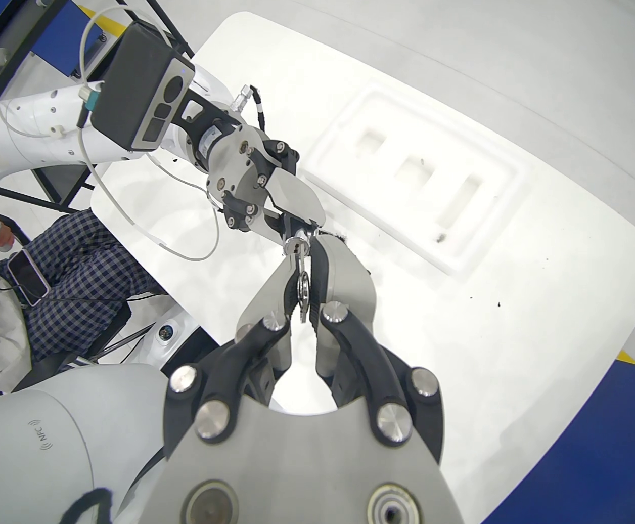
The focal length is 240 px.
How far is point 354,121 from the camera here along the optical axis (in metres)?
0.417

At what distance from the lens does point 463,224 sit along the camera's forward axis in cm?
37.2

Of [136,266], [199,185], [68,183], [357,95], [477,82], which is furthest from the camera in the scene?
[477,82]

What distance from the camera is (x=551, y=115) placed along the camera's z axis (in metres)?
0.936

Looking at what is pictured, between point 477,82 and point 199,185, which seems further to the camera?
point 477,82

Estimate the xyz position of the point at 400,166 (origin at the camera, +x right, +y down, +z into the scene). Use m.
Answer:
(0.137, -0.161, 0.398)

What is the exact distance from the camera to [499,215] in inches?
14.20

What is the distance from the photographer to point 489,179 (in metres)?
0.372

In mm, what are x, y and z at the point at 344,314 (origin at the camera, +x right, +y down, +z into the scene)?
(9, 18, 84)

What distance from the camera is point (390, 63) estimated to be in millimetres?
1077

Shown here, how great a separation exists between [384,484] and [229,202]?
208mm

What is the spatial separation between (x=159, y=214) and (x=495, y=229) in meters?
0.639

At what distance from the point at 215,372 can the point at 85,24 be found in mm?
2355

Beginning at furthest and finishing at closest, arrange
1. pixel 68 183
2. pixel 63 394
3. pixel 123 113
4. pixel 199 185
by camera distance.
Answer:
1. pixel 68 183
2. pixel 199 185
3. pixel 63 394
4. pixel 123 113

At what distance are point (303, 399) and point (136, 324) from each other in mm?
1097

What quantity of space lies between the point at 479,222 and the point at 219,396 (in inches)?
16.68

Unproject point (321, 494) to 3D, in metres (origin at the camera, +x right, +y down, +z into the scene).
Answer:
(0.001, 0.049, 0.049)

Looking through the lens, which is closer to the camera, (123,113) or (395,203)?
(123,113)

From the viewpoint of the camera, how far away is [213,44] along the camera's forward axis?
512 mm

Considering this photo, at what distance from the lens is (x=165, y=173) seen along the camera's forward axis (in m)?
0.496

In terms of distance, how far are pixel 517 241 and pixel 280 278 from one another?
1.461ft

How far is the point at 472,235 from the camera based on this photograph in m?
0.367

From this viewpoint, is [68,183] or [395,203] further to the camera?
[68,183]
